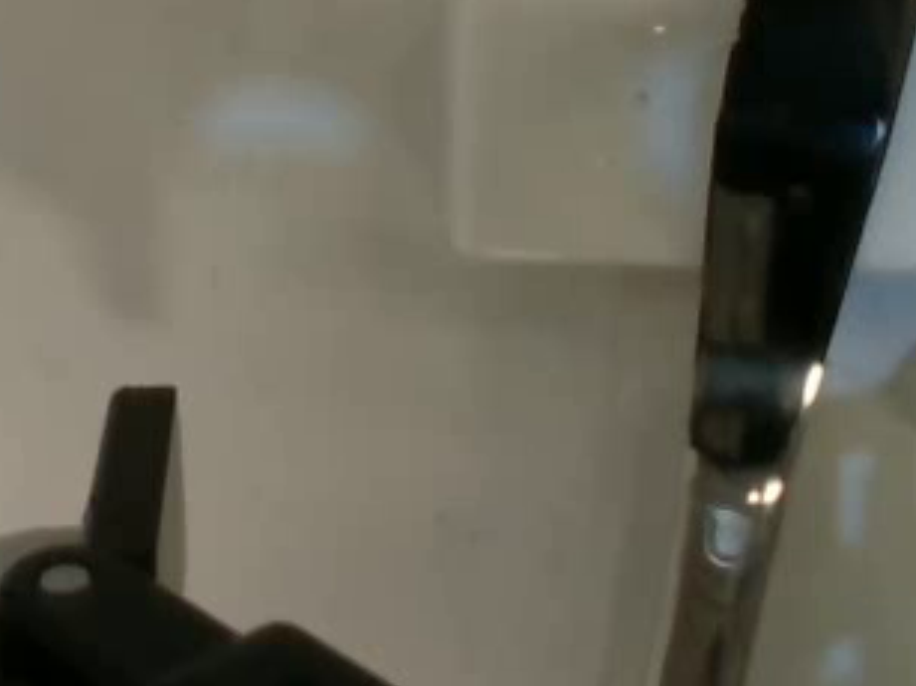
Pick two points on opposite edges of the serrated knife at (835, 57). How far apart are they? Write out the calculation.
True size ≈ 1.7 cm
Opposite edges: (737, 34), (905, 74)
Apparent size = sqrt((905 - 737)^2 + (74 - 34)^2) = 173 px
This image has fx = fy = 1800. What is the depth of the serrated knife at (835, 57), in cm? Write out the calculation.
Depth = focal length * true size / apparent size = 1800 * 1.7 / 173 = 17.7 cm
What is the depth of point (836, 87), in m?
0.184
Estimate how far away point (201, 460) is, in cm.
22.8
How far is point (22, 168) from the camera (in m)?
0.227
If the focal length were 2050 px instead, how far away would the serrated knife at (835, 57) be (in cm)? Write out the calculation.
Depth = focal length * true size / apparent size = 2050 * 1.7 / 173 = 20.1 cm
